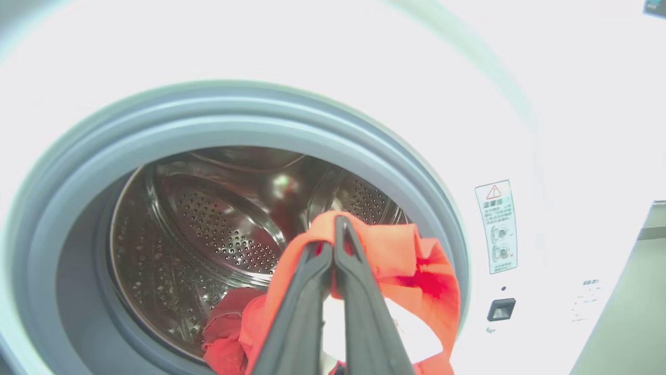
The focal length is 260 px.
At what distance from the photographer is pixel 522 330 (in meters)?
0.22

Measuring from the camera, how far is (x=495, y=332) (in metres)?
0.22

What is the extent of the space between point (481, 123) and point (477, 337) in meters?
0.19

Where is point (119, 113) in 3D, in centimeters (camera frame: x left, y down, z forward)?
(11.8, -3.9, 13.7)

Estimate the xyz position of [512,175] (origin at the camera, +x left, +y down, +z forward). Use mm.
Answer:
(-121, -5, 169)

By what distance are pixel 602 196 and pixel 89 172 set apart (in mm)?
330

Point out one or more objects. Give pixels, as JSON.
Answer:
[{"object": "grey ring", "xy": [250, 119]}, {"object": "steel drum", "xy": [208, 229]}]

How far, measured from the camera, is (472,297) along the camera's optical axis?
20.9 cm

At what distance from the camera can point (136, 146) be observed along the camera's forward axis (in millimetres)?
143

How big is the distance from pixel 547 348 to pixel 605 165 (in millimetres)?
168

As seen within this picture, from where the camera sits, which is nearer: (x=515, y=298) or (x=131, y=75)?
(x=131, y=75)

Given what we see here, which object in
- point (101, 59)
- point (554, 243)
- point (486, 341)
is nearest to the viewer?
point (101, 59)

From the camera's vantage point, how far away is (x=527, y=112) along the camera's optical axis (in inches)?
5.88

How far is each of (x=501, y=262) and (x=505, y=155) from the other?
90 millimetres

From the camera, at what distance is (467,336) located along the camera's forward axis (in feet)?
0.73

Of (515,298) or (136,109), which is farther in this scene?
(515,298)

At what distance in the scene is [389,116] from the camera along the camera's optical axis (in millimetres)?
149

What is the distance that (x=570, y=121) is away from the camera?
0.15m
